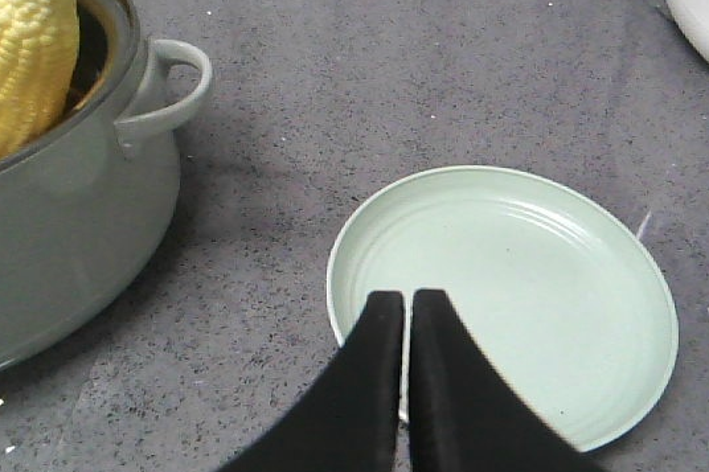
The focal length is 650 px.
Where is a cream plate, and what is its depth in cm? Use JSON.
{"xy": [556, 288], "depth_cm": 39.9}
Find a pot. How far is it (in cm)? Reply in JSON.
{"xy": [82, 201], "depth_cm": 30.0}
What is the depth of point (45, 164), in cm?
27.5
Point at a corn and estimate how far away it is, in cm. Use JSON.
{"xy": [32, 20], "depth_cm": 24.9}
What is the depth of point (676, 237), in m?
0.451
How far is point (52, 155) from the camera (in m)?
0.276
